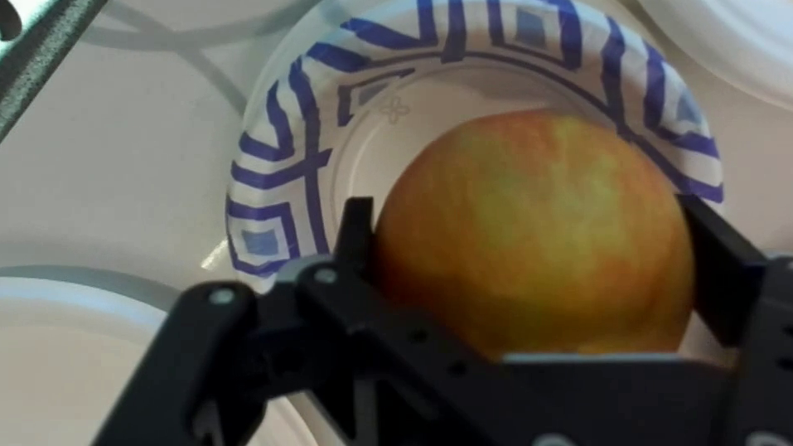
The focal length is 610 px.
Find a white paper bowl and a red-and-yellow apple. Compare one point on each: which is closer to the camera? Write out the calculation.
White paper bowl: pixel (290, 172), depth ≈ 19.5 cm
Red-and-yellow apple: pixel (539, 239), depth ≈ 12.0 cm
Depths: 12.0 < 19.5
Closer: red-and-yellow apple
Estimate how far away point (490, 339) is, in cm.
11.8
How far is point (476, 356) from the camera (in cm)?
8.9
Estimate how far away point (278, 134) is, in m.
0.182
